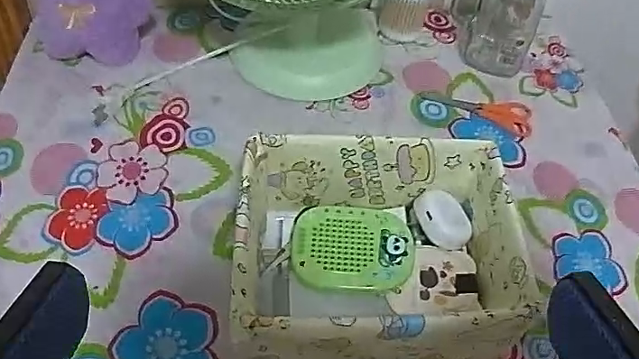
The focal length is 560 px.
Check this for me: is the green panda-print perforated gadget wider than 2 inches? Format: JSON
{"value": true}
vertically in the picture, does the patterned storage box at x=295, y=171 go down or up to reach the green panda-print perforated gadget? Format: JSON
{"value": "down"}
